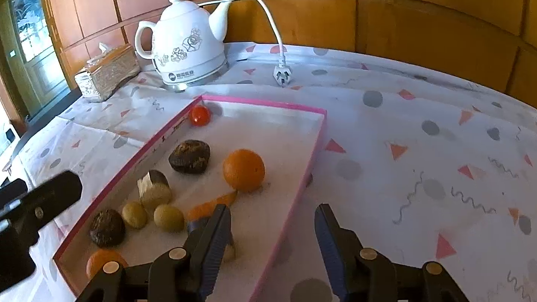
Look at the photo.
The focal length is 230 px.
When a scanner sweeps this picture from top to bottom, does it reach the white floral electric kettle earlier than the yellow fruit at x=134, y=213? yes
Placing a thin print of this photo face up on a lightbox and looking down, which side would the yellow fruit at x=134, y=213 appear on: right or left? left
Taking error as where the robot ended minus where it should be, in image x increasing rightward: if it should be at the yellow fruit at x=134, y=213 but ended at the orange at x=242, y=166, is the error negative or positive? positive
